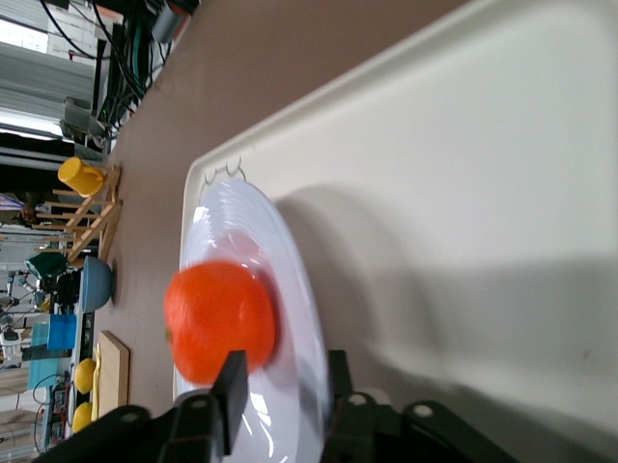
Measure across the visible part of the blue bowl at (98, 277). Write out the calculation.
True size ≈ 11.6 cm
Opposite edges: (97, 258), (97, 309)
Apparent size = 309 - 258 = 51 px
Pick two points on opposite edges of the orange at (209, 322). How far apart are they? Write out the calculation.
True size ≈ 5.8 cm
Opposite edges: (167, 335), (271, 305)
Apparent size = √((271 - 167)² + (335 - 305)²) = 108 px
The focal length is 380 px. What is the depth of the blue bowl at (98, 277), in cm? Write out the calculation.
Distance from the camera = focal length × true size / apparent size = 380 × 11.6 / 51 = 86.4 cm
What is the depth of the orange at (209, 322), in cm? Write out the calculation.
Distance from the camera = focal length × true size / apparent size = 380 × 5.8 / 108 = 20.4 cm
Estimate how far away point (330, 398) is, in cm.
12.8
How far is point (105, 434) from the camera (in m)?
0.100
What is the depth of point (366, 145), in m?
0.189
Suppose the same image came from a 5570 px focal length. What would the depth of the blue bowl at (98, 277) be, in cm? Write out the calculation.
Distance from the camera = focal length × true size / apparent size = 5570 × 11.6 / 51 = 1266.9 cm
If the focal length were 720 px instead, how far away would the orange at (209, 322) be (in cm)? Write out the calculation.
Distance from the camera = focal length × true size / apparent size = 720 × 5.8 / 108 = 38.7 cm
